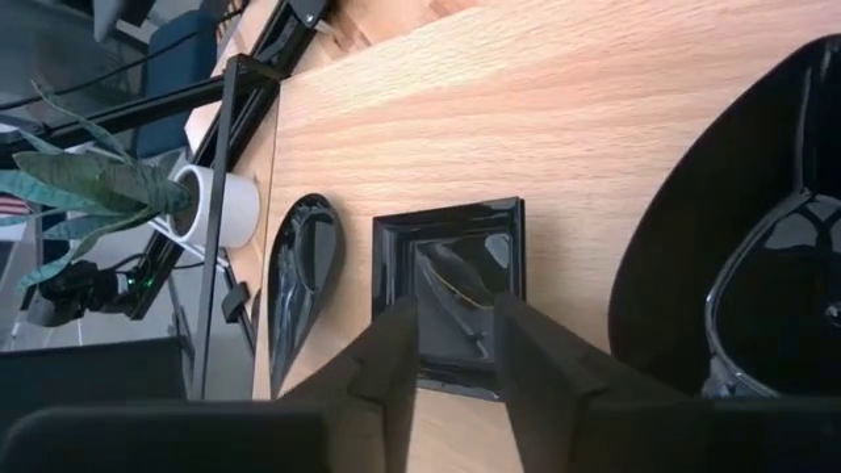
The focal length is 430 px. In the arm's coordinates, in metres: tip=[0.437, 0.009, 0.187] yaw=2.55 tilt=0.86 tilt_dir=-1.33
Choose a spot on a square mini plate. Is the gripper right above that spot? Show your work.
Square mini plate: at (454, 292)
Going straight down, the gripper lands at: (535, 313)
Error right in the image ≈ -0.024 m
Error up in the image ≈ 0.007 m
Image right, in the arm's axes = (cos(yaw), sin(yaw)) = (cos(2.55), sin(2.55)) = (-0.830, 0.558)
Image up, in the arm's axes = (-sin(yaw), cos(yaw)) = (-0.558, -0.830)
Move = error right * image right + error up * image up = -0.024 * (-0.830, 0.558) + 0.007 * (-0.558, -0.830) = (0.016, -0.019) m
Target = tip + move = (0.437, 0.009) + (0.016, -0.019) = (0.453, -0.010) m
Length of the move = sqrt(0.016^2 + (-0.019)^2) = 0.025 m
Lined up (within 0.02 m)? 0.025 >= 0.02, so no
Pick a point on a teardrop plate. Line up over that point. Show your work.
Teardrop plate: at (300, 281)
Going straight down, the gripper lands at: (535, 313)
Error right in the image ≈ -0.110 m
Error up in the image ≈ 0.014 m
Image right, in the arm's axes = (cos(yaw), sin(yaw)) = (cos(2.55), sin(2.55)) = (-0.830, 0.558)
Image up, in the arm's axes = (-sin(yaw), cos(yaw)) = (-0.558, -0.830)
Move = error right * image right + error up * image up = -0.110 * (-0.830, 0.558) + 0.014 * (-0.558, -0.830) = (0.083, -0.073) m
Target = tip + move = (0.437, 0.009) + (0.083, -0.073) = (0.520, -0.064) m
Length of the move = sqrt(0.083^2 + (-0.073)^2) = 0.111 m
Lined up to begin with (within 0.02 m)? 0.111 >= 0.02, so no
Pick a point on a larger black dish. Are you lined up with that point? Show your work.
Larger black dish: at (749, 250)
Going straight down, the gripper lands at: (535, 313)
Error right in the image ≈ 0.059 m
Error up in the image ≈ 0.014 m
Image right, in the arm's axes = (cos(yaw), sin(yaw)) = (cos(2.55), sin(2.55)) = (-0.830, 0.558)
Image up, in the arm's axes = (-sin(yaw), cos(yaw)) = (-0.558, -0.830)
Move = error right * image right + error up * image up = 0.059 * (-0.830, 0.558) + 0.014 * (-0.558, -0.830) = (-0.057, 0.021) m
Target = tip + move = (0.437, 0.009) + (-0.057, 0.021) = (0.380, 0.030) m
Length of the move = sqrt((-0.057)^2 + 0.021^2) = 0.061 m
Lined up (within 0.02 m)? 0.061 >= 0.02, so no
